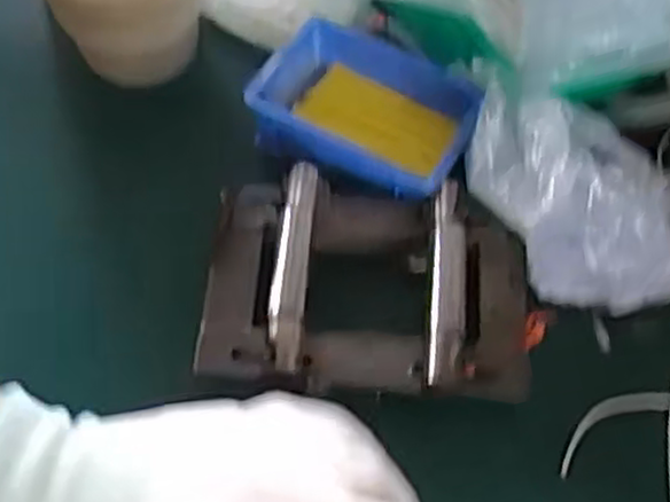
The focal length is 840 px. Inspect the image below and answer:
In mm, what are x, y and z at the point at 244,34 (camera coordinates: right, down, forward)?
(-68, -163, 636)

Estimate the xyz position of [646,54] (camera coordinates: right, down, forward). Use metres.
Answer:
(0.209, -0.132, 0.556)

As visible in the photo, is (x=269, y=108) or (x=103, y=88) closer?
(x=269, y=108)

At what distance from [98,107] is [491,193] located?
321 millimetres

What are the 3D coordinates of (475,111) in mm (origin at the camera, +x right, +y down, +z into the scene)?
(92, -91, 548)

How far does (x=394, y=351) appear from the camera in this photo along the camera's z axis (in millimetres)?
502

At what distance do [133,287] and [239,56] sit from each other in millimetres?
198

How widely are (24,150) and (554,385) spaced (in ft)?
1.390

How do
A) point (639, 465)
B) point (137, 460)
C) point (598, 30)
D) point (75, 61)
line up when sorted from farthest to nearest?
point (75, 61) → point (598, 30) → point (639, 465) → point (137, 460)

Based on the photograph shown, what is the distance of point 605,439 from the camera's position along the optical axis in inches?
19.85

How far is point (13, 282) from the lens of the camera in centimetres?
66.4

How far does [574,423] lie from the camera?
1.670ft

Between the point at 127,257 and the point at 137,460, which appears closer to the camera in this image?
the point at 137,460

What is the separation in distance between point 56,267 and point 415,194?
29.9 centimetres

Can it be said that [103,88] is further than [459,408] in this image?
Yes

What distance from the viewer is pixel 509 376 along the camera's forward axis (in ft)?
1.647

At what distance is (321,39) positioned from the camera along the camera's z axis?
596mm

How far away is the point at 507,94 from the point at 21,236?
38.3cm

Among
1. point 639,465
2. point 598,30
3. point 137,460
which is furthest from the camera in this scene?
point 598,30

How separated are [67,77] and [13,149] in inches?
2.67

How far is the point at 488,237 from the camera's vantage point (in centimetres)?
54.4

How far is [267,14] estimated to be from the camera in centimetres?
62.6

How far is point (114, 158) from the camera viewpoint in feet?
2.154
